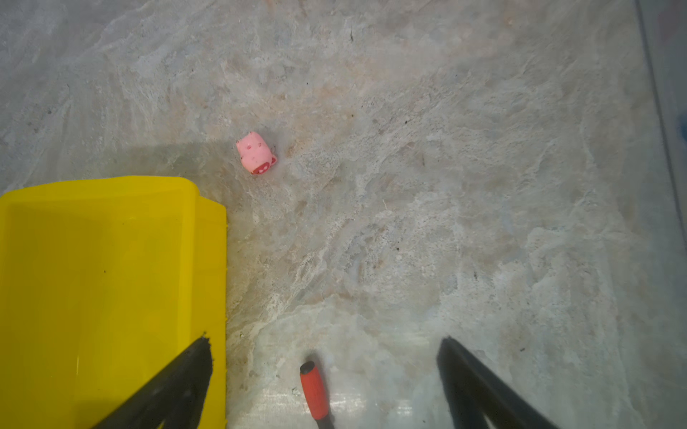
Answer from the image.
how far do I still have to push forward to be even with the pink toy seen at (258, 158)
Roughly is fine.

18 cm

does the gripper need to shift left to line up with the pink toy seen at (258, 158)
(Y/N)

Y

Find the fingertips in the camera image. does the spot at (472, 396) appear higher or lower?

lower

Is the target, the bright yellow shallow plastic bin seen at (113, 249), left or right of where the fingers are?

left

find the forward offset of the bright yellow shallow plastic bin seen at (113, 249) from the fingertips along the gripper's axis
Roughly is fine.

16 cm

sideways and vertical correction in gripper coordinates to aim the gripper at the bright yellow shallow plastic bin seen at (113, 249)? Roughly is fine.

left by 23 cm, down by 6 cm

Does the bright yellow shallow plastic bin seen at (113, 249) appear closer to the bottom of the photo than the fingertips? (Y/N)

N

